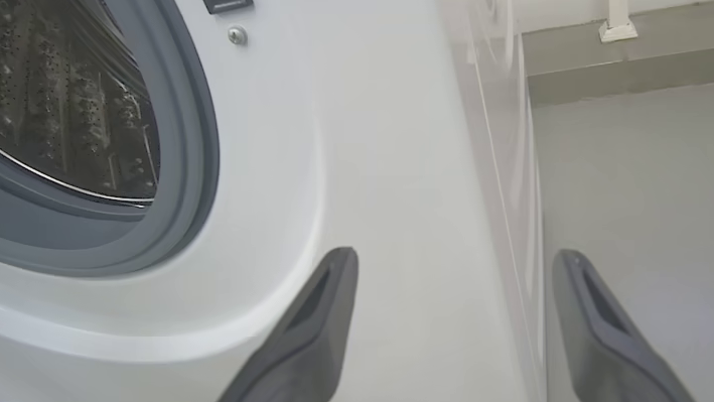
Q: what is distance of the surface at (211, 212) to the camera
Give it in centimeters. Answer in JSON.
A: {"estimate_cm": 31.1}
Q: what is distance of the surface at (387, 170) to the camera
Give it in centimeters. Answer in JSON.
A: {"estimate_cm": 23.0}
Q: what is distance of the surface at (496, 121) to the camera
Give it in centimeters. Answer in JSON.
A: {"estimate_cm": 25.3}
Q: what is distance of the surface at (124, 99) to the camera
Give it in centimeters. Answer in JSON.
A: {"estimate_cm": 62.2}
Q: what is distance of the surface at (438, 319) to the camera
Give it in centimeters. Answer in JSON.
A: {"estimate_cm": 29.1}
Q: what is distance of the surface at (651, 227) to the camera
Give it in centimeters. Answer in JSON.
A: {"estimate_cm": 61.5}
